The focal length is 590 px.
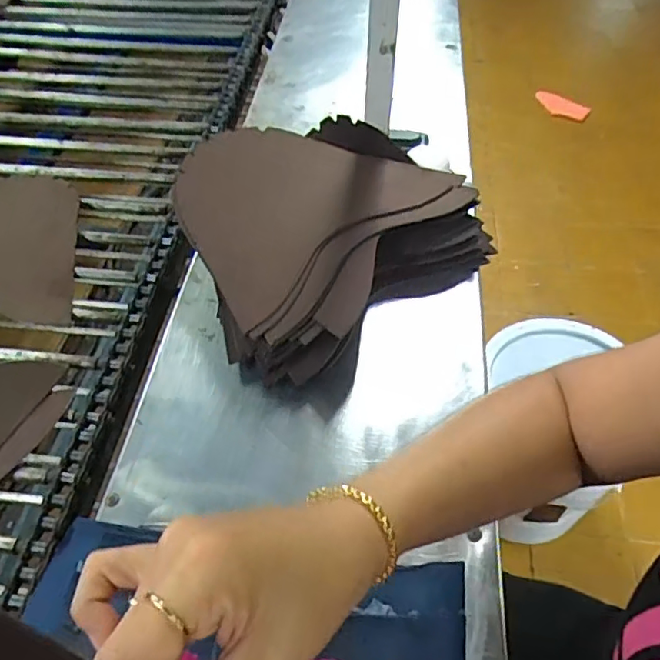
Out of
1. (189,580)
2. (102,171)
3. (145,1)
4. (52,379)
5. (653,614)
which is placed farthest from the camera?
(145,1)

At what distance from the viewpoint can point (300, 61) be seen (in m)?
0.888

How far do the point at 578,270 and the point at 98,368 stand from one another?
140.5 centimetres

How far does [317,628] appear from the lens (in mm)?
214

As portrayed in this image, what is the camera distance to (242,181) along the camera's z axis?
0.609 metres

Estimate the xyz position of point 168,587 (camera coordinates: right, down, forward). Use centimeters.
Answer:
(-5.2, 8.3, 18.9)

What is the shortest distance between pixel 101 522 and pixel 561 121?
2074 millimetres

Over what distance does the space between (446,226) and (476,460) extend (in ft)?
1.032

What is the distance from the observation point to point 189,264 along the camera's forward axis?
0.615 meters

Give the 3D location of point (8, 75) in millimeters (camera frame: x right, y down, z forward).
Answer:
(-494, -390, 906)

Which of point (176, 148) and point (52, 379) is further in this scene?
point (176, 148)

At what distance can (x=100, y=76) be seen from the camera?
89.4cm

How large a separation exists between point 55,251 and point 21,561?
0.336 m

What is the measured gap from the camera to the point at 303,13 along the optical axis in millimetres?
996

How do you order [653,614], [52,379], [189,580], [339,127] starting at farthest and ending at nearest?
1. [339,127]
2. [52,379]
3. [653,614]
4. [189,580]

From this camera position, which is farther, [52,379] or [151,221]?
[151,221]

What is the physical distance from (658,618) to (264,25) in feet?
3.367

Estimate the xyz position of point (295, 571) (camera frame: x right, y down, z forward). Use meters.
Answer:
(-0.012, 0.087, 0.213)

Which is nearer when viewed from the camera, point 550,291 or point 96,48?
point 96,48

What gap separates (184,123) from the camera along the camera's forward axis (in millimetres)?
798

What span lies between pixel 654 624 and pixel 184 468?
0.337 m

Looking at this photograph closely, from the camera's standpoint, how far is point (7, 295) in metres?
0.604

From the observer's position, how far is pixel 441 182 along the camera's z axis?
2.027 ft
